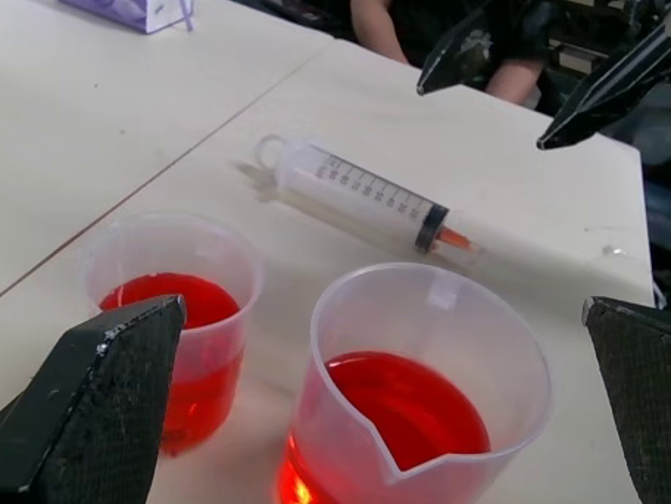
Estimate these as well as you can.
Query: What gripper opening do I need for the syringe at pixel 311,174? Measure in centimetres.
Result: 4 centimetres
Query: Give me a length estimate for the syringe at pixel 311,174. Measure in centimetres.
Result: 19 centimetres
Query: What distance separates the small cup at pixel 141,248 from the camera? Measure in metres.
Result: 0.27 metres
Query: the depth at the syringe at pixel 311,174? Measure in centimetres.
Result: 43 centimetres
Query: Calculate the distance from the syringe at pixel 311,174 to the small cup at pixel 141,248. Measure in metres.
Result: 0.19 metres
